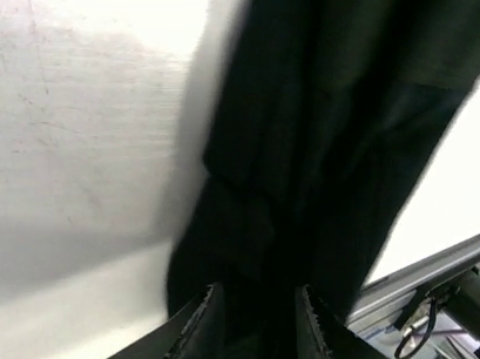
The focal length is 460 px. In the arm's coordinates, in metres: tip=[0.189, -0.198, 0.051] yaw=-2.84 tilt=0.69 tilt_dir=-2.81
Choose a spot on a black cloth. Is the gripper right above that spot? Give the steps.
Black cloth: at (364, 49)
Where the gripper would land: (231, 261)
Error right in the image ≈ 0.041 m
Error up in the image ≈ 0.066 m
Image right, in the arm's axes = (cos(yaw), sin(yaw)) = (cos(-2.84), sin(-2.84)) = (-0.955, -0.297)
Image up, in the arm's axes = (-sin(yaw), cos(yaw)) = (0.297, -0.955)
Move = error right * image right + error up * image up = 0.041 * (-0.955, -0.297) + 0.066 * (0.297, -0.955) = (-0.020, -0.075) m
New position = tip + move = (0.189, -0.198) + (-0.020, -0.075) = (0.169, -0.273) m
Distance to move = sqrt((-0.020)^2 + (-0.075)^2) = 0.078 m
Lined up (within 0.02 m)? 0.078 >= 0.02, so no
